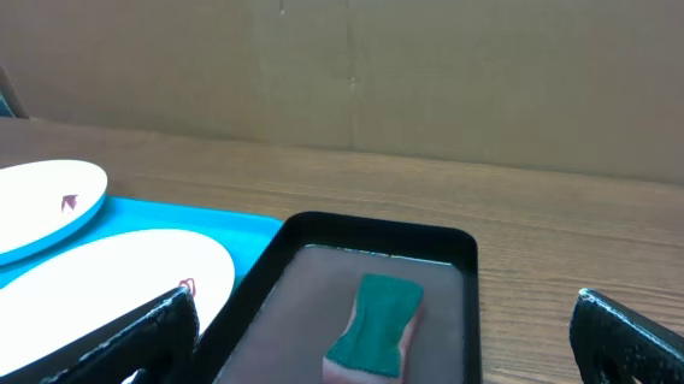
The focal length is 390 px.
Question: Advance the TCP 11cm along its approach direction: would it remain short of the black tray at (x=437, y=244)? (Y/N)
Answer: Y

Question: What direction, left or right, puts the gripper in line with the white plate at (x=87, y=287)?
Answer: Pretty sure it's left.

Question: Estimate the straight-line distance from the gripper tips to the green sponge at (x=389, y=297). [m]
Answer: Around 0.226m, I'd say.

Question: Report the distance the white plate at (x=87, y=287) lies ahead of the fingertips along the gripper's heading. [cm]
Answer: Close to 19.5cm.

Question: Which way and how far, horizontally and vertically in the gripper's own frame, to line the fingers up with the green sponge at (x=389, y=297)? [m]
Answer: Shift 0.005m right and 0.153m down.

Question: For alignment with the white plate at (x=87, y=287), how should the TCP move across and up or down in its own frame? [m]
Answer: Move 0.264m left and 0.170m down.

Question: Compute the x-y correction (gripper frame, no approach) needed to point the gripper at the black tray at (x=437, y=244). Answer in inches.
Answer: It's 2.1in right and 6.3in down.

